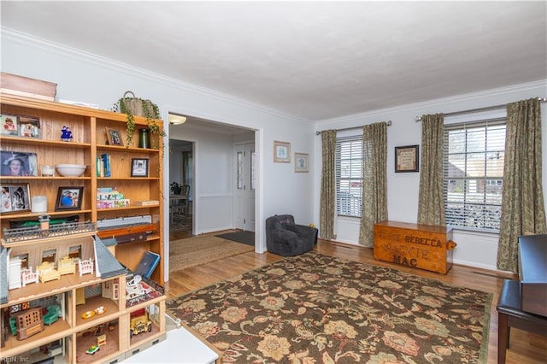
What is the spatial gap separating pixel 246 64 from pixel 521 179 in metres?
3.93

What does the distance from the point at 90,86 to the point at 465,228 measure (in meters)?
5.38

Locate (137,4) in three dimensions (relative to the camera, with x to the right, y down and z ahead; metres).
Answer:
(-1.00, -1.30, 1.89)

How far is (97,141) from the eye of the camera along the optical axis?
8.87 ft

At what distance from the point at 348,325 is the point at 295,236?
2.09m

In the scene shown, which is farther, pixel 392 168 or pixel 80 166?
pixel 392 168

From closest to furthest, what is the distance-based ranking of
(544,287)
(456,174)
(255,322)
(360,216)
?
1. (544,287)
2. (255,322)
3. (456,174)
4. (360,216)

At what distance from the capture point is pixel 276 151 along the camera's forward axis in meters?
4.90

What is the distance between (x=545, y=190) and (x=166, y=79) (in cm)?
510

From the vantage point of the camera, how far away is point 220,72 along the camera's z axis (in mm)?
3084

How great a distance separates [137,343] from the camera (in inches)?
46.8

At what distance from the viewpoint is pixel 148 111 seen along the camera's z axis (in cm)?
288

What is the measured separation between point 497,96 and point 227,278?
4.59 metres

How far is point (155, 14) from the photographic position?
199 cm

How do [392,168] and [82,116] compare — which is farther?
[392,168]

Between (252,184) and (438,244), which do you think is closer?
(438,244)

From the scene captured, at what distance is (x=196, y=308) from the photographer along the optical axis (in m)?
2.64

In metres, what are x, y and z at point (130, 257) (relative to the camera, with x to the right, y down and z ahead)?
(-1.68, 0.89, 3.04)

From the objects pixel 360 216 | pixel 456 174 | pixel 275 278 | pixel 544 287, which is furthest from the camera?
pixel 360 216

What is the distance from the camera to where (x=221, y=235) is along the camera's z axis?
597 cm

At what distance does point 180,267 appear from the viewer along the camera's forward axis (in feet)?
12.5

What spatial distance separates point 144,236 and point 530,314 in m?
3.27

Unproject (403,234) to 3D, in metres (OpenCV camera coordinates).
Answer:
(1.99, 0.80, 3.95)
